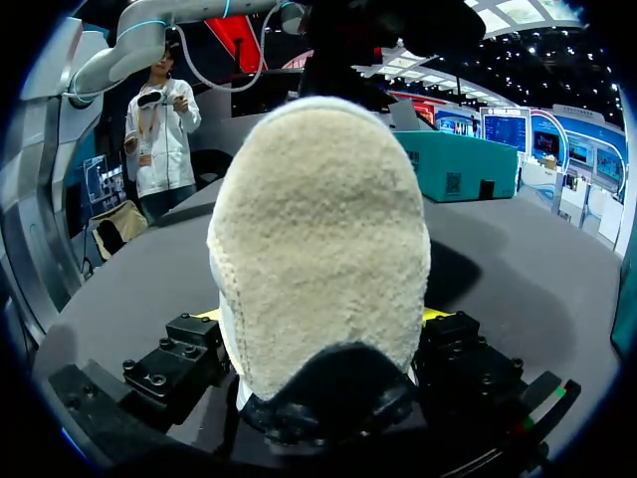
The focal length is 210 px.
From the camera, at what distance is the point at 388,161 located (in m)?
0.055

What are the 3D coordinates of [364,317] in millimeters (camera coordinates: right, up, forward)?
(11, -23, 52)

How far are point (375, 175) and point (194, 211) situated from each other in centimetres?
47.1

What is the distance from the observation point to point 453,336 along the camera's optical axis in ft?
0.208

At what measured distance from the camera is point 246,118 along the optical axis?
2185mm

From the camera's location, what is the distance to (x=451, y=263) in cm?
19.0

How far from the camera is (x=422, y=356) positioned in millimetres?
69

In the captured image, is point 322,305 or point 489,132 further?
point 489,132

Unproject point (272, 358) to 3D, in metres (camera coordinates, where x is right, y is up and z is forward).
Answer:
(-0.014, -0.037, 0.050)

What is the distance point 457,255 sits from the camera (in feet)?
0.661

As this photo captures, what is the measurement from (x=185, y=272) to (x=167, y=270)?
1.29 inches

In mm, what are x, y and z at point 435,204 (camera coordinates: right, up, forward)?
(215, 47, 362)

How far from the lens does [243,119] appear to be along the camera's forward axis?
2.185 metres

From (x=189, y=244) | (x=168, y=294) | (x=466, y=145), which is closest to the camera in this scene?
(x=168, y=294)

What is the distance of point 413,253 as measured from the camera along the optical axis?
0.056m

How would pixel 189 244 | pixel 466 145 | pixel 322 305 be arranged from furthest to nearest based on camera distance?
pixel 466 145
pixel 189 244
pixel 322 305

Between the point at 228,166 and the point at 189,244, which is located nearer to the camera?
the point at 189,244

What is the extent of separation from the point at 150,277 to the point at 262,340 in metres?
0.236

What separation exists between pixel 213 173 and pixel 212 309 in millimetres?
2631

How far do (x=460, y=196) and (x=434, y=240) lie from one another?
21.0cm

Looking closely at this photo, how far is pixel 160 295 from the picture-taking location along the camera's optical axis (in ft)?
0.527

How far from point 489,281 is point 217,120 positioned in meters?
2.839
